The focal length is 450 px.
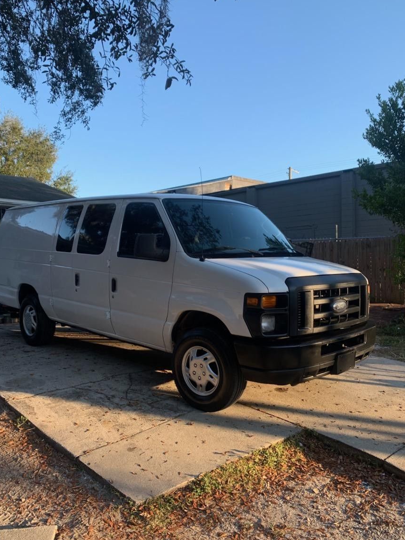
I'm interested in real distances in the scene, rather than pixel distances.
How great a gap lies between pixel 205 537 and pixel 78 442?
1461 millimetres

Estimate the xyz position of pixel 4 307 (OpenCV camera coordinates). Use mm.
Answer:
(-3409, 640, 7755)

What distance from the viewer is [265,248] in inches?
196

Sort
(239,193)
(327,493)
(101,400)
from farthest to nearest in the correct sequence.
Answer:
(239,193), (101,400), (327,493)

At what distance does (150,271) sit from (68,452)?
6.45ft

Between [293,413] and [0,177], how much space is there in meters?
13.0

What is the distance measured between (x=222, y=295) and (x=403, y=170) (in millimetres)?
6149

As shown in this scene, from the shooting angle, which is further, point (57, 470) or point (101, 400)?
point (101, 400)

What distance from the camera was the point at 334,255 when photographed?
12.7 meters

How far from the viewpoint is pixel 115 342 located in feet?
24.2

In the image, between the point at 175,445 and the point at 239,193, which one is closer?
the point at 175,445

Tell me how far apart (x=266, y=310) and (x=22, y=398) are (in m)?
2.67

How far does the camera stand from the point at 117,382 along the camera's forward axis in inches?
204

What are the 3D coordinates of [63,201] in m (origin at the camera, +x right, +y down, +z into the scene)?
(-1.96, -0.97, 6.43)

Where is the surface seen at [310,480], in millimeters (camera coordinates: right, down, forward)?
(809, 1574, 3343)

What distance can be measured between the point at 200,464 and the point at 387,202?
274 inches

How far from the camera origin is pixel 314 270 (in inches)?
169

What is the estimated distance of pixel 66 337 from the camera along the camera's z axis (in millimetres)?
7690

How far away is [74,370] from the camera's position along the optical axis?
5.64m

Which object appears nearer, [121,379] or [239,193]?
[121,379]

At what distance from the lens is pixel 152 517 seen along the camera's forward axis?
2.80 meters

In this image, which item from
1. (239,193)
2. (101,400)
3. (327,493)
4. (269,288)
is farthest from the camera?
(239,193)

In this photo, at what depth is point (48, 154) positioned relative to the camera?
32.2 metres
